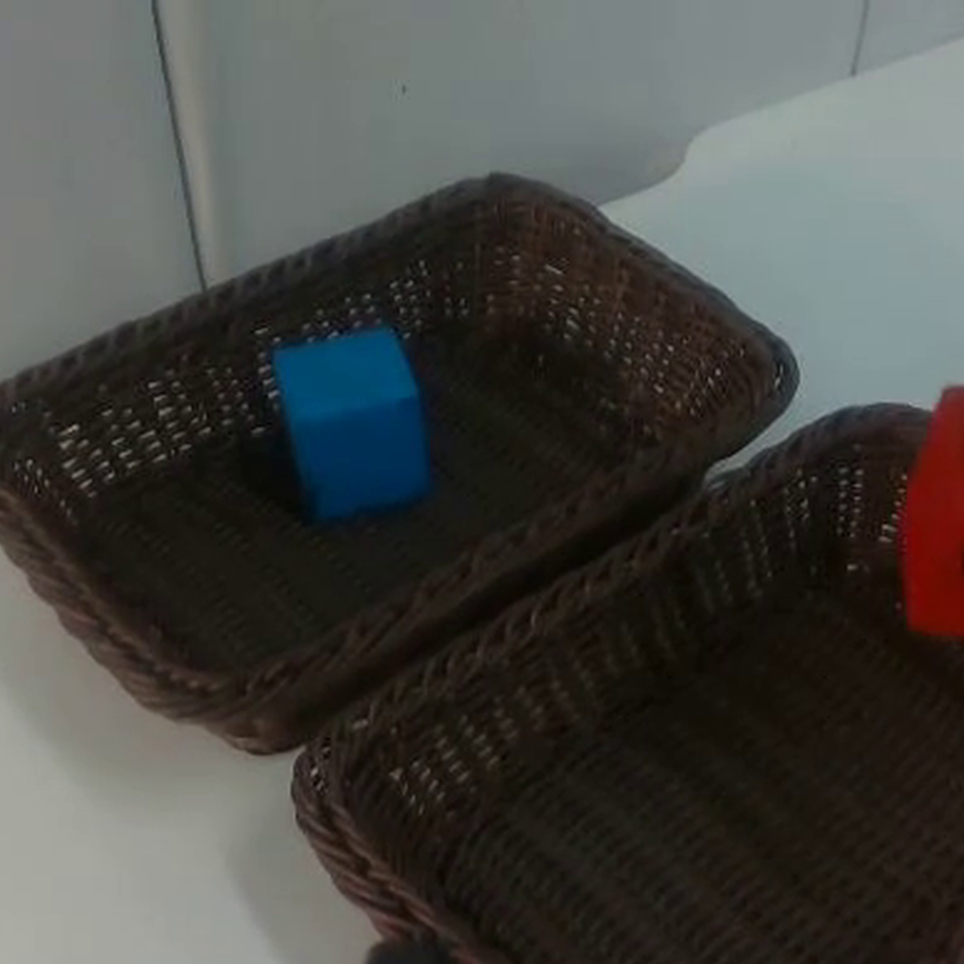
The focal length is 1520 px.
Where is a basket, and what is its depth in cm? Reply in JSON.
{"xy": [729, 833], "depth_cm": 51.7}
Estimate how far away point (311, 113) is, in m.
0.684
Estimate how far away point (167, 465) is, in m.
0.618
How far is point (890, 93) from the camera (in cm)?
85.3
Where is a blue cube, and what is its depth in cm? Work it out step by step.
Position in the image: (349, 391)
Endpoints: (337, 339), (372, 509)
Apparent span = sqrt((372 - 337)^2 + (509 - 339)^2) = 174 px
True span ≈ 6.7 cm
Distance from the camera = focal length * true span / apparent span = 1520 * 6.7 / 174 = 58.5 cm
